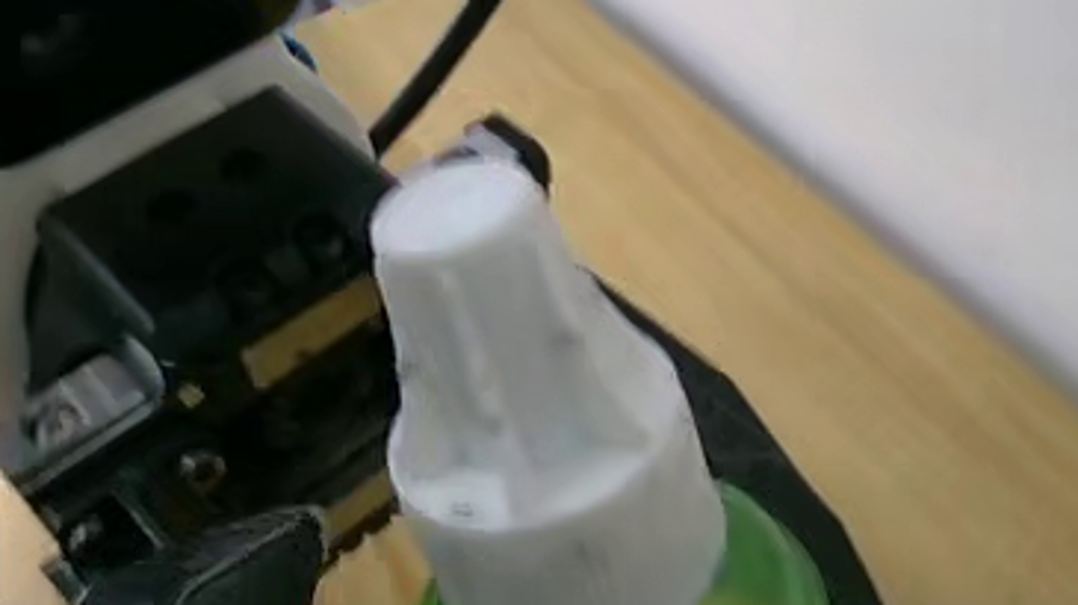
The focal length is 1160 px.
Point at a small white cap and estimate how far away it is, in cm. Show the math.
Position in the image: (550, 476)
Opposite edges: (390, 471), (664, 353)
Apparent span = sqrt((664 - 390)**2 + (471 - 353)**2) = 298 px
Real span ~ 2.4 cm
Depth = focal length * real span / apparent span = 1160 * 2.4 / 298 = 9.3 cm
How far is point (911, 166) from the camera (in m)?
0.351
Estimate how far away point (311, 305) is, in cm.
12.9
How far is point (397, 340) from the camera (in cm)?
8.6
